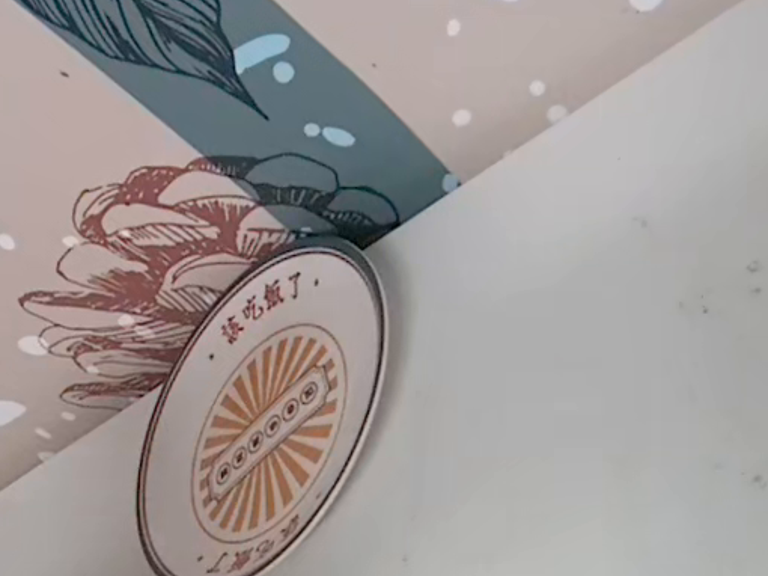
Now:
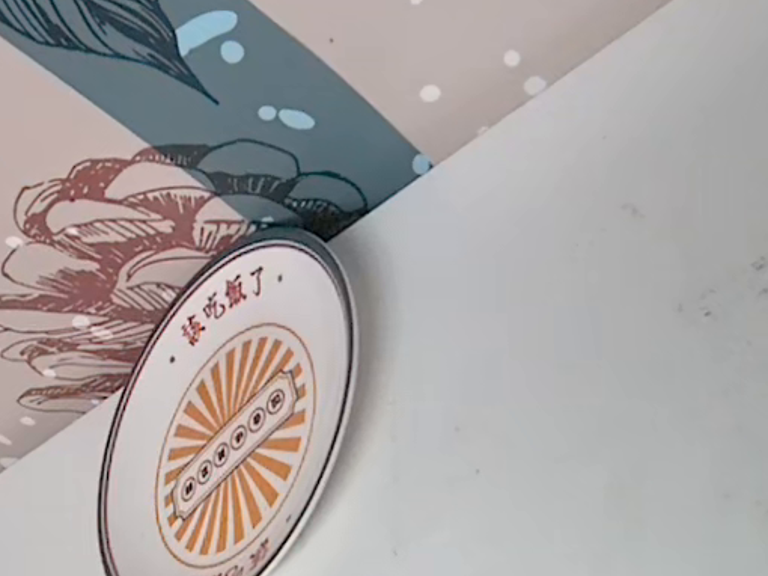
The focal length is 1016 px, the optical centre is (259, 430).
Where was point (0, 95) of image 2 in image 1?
[70, 103]
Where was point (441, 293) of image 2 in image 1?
[466, 295]
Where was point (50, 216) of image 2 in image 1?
[106, 218]
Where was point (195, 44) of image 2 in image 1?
[250, 64]
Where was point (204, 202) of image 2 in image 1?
[248, 211]
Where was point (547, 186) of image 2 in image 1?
[566, 200]
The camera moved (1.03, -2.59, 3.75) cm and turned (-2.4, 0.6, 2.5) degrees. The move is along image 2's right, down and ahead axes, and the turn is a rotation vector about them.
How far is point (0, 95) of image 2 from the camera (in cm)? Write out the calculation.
Same point in image 1: (70, 103)
Lens distortion: small, but non-square pixels can throw off triangulation
Depth by eye ≈ 44.5 cm
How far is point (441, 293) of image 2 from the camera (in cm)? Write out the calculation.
Same point in image 1: (466, 295)
Lens distortion: small, but non-square pixels can throw off triangulation
Depth by eye ≈ 40.1 cm
